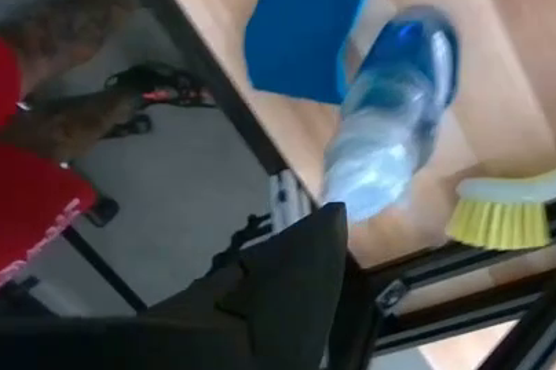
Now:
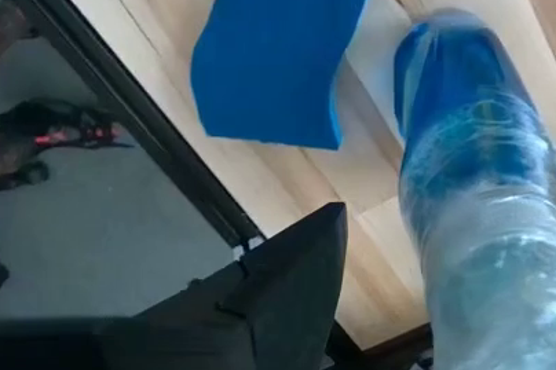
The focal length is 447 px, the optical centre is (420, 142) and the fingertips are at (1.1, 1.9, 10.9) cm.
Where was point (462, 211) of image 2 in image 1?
[349, 122]
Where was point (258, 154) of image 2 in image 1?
[291, 107]
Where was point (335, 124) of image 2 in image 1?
[340, 84]
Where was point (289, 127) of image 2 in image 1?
[308, 84]
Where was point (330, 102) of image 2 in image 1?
[337, 69]
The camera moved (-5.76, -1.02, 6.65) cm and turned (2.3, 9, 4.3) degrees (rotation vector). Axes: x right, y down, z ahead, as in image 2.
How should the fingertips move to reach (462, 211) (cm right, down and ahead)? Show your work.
Match in image 1: (349, 122)
Lens distortion: small
Without the rotation = (349, 122) rotated by (-2.3, -9, -4.3) degrees = (274, 148)
Parallax in x = 274 - 462 = -188 px
Pixels from centre = 274 - 420 = -146 px
Depth = (focal length * move right - pixels from centre * move ahead) / parallax = (447 * (-5.76) - (-146) * 6.65) / (-188) = (-2574.72 - (-970.9)) / (-188) = -1603.82 / (-188) = 8.5 cm
Right of the camera = (x - centre x) * depth / focal length = (462 - 420) * 8.5 / 447 = 0.8 cm
Down from the camera = (y - centre y) * depth / focal length = (211 - 142) * 8.5 / 447 = 1.3 cm
From the fingertips = (right, down, depth) - fingertips = (0.8, 1.3, 8.5) - (1.1, 1.9, 10.9) = (-0.3, -0.6, -2.4) cm
Between the fingers? maybe
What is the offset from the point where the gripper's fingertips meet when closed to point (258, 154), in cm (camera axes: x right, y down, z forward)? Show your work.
Match in image 1: (291, 107)
Lens distortion: small
Without the rotation = (291, 107) rotated by (-2.3, -9, -4.3) degrees = (209, 137)
Parallax in x = 209 - 258 = -49 px
Pixels from centre = 209 - 420 = -211 px
Depth = (focal length * move right - pixels from centre * move ahead) / parallax = (447 * (-5.76) - (-211) * 6.65) / (-49) = (-2574.72 - (-1403.15)) / (-49) = -1171.57 / (-49) = 23.9 cm
Right of the camera = (x - centre x) * depth / focal length = (258 - 420) * 23.9 / 447 = -8.7 cm
Down from the camera = (y - centre y) * depth / focal length = (154 - 142) * 23.9 / 447 = 0.6 cm
From the fingertips = (right, down, depth) - fingertips = (-8.7, 0.6, 23.9) - (1.1, 1.9, 10.9) = (-9.8, -1.3, 13.0) cm
Between the fingers? no
